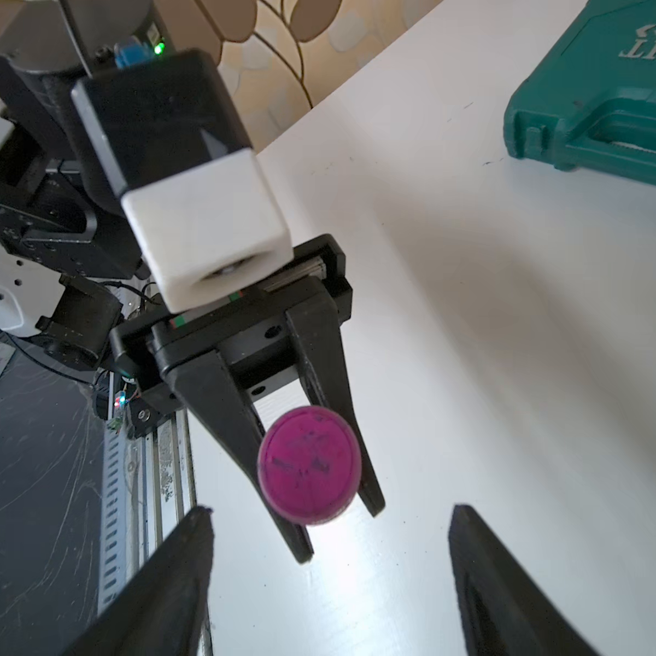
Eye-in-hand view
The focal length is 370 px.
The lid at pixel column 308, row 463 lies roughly 1.2 inches from the fingertips.
